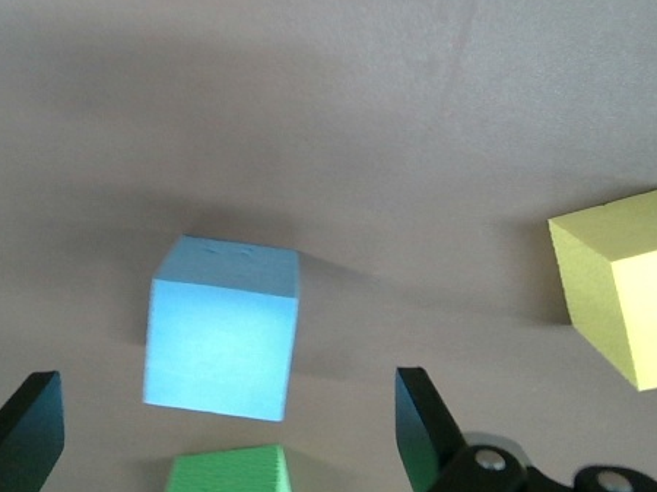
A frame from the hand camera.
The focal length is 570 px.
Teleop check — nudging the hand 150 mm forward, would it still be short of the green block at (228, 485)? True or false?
false
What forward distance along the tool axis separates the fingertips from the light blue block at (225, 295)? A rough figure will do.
7 cm
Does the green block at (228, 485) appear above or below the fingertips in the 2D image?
below
